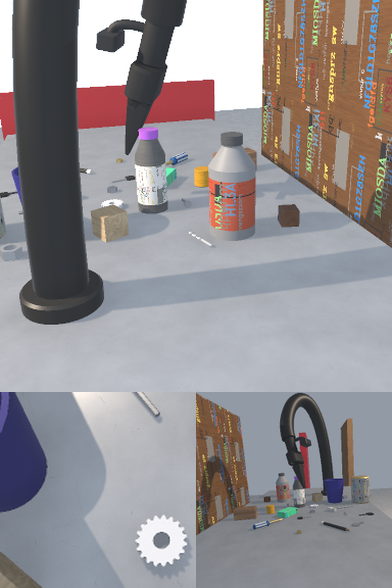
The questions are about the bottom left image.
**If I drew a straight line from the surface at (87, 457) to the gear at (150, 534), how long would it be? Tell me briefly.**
Best guess: 7.5 cm.

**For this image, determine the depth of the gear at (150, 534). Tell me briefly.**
I'd estimate 24.0 cm.

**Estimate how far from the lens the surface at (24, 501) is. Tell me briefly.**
I'd estimate 25.9 cm.

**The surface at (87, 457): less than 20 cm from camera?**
No.

